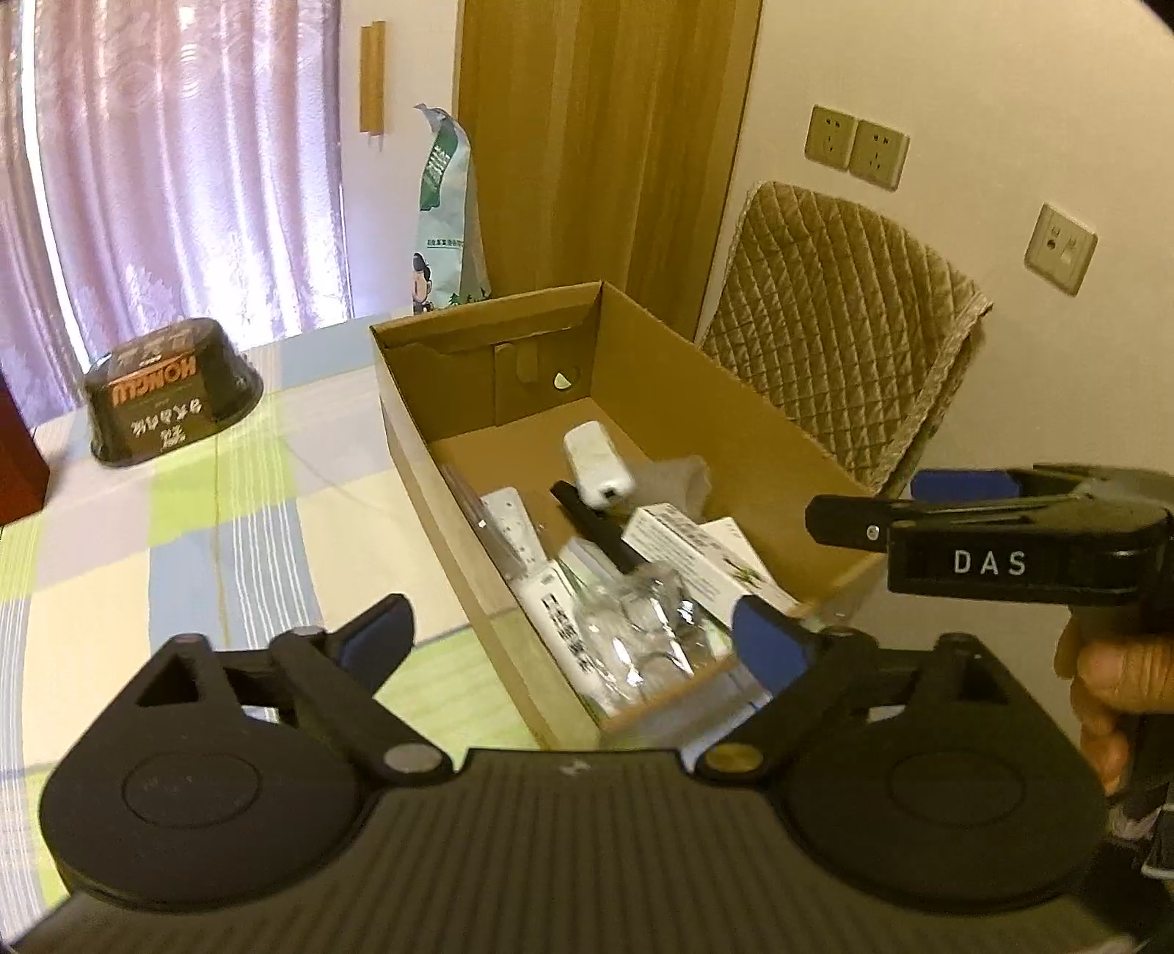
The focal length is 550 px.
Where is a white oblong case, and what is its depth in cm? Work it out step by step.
Position in the image: (599, 464)
Edge pixels: (574, 477), (618, 454)
Span in the image = sqrt((618 - 574)^2 + (477 - 454)^2) = 50 px
True span ≈ 3.9 cm
Distance = focal length * true span / span in the image = 550 * 3.9 / 50 = 42.9 cm
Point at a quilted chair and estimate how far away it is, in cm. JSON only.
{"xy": [844, 346], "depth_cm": 69.4}
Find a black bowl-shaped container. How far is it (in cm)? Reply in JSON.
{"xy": [166, 404], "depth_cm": 41.9}
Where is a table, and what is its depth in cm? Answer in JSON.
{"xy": [184, 529], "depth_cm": 37.5}
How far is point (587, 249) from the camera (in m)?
0.780
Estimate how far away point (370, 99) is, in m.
0.753
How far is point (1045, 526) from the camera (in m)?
0.098
